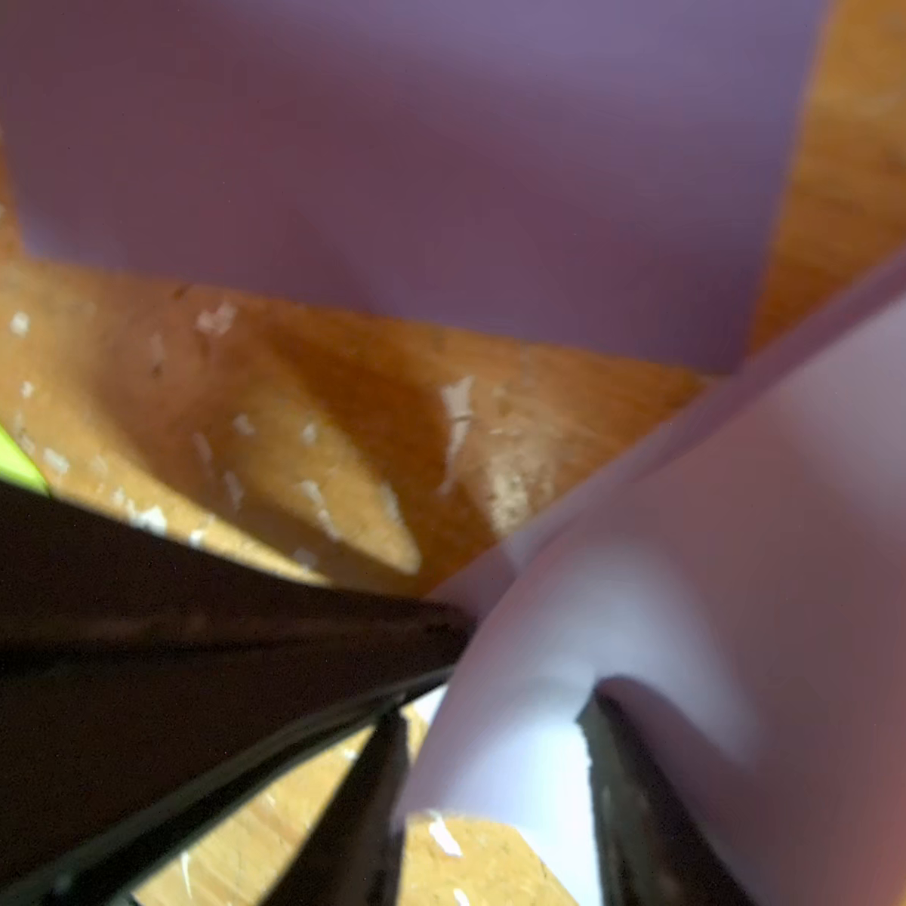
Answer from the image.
(1) If I want the fingers aimed exactly at the lilac paper at x=486, y=164, how do I shift them without going forward (meters)?
Solution: 0.003 left / 0.089 up
(2) how far ahead of the gripper tips is the lilac paper at x=486, y=164 along its axis
Give it in meters. Number only.
Solution: 0.018
